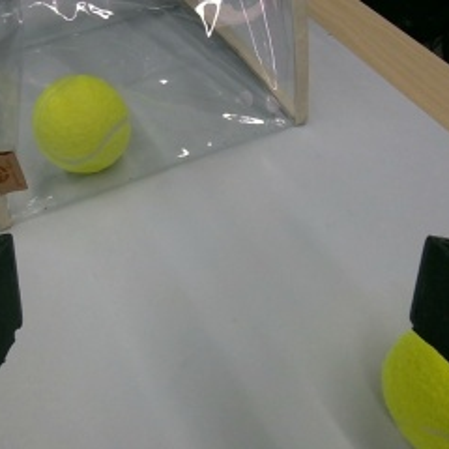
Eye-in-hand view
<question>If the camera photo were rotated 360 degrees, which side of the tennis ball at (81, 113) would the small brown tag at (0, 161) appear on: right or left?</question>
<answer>Left.</answer>
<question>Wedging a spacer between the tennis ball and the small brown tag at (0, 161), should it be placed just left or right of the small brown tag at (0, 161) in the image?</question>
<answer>Right.</answer>
